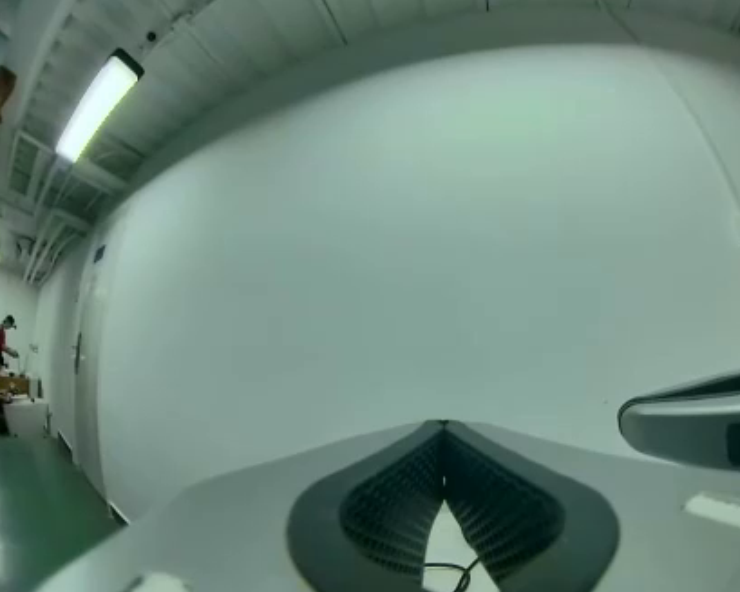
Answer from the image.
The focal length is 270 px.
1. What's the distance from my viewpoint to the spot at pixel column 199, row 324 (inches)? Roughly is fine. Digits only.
40
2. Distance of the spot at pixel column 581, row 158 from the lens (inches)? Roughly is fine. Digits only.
21
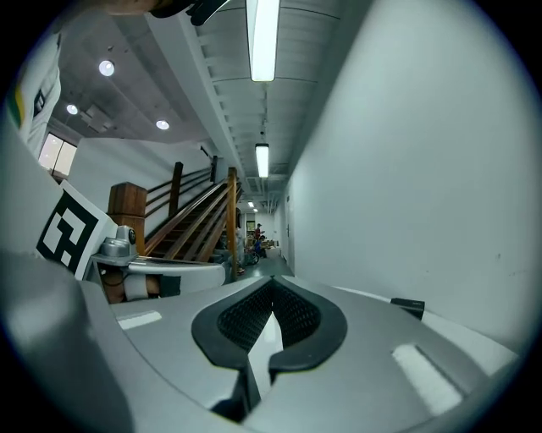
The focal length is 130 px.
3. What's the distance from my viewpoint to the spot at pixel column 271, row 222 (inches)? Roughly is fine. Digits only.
191
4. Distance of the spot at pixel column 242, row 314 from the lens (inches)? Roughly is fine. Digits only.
3
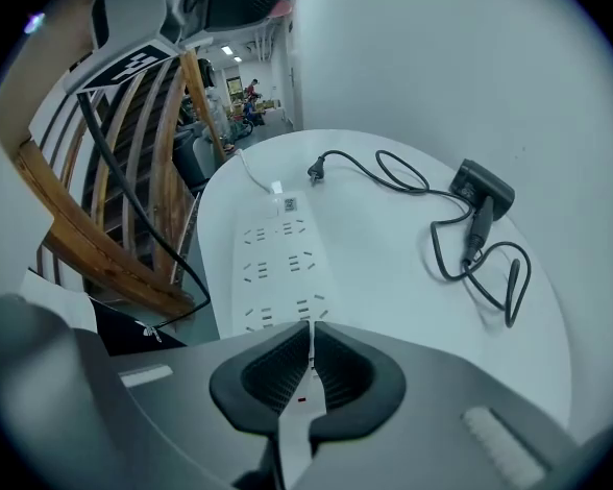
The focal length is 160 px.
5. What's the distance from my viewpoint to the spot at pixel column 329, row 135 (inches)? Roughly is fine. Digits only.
16
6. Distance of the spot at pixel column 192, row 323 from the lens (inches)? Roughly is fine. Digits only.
33
